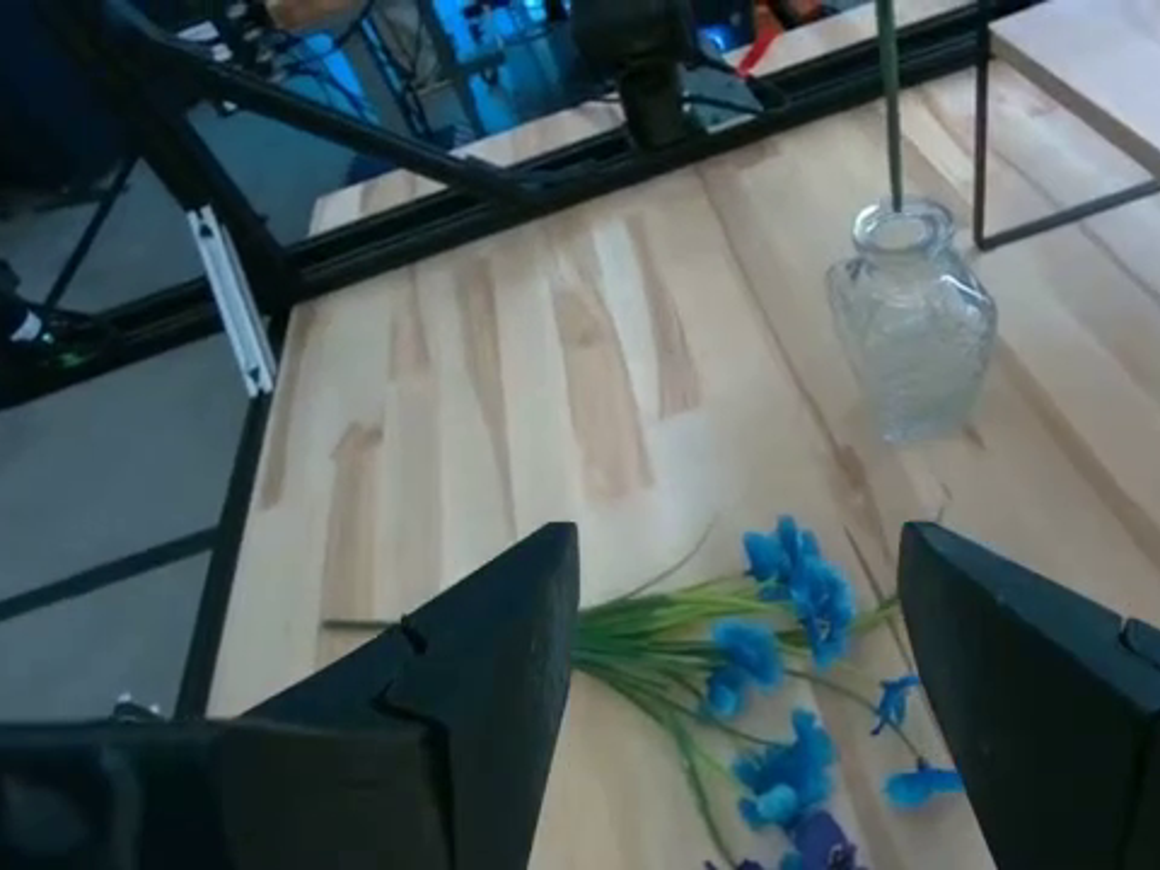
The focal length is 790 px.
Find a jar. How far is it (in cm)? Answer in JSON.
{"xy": [914, 310], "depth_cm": 35.9}
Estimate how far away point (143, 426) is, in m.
0.646
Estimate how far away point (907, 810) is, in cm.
31.2
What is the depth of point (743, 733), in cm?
34.5
